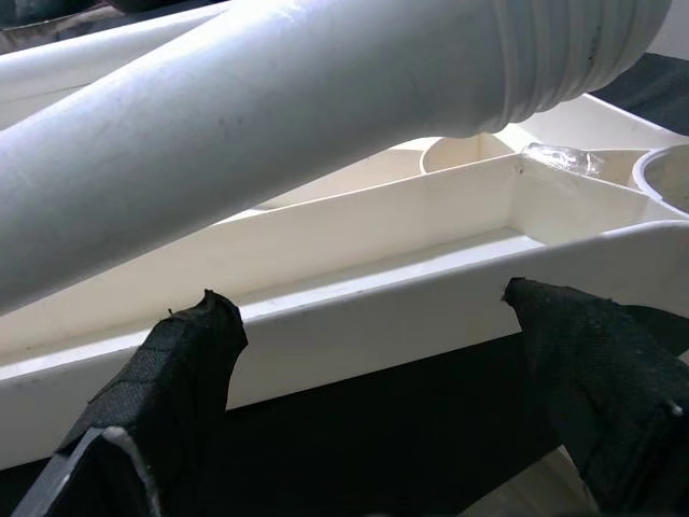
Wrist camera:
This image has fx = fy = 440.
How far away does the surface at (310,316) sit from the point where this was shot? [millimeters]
approximately 119 millimeters

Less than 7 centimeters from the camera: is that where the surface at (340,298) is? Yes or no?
no

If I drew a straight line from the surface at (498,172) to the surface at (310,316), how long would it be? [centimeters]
approximately 12.9 centimeters

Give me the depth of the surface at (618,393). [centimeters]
approximately 6.7 centimeters

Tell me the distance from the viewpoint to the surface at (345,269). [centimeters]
approximately 21.5 centimeters

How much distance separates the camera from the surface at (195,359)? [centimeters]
approximately 7.7 centimeters

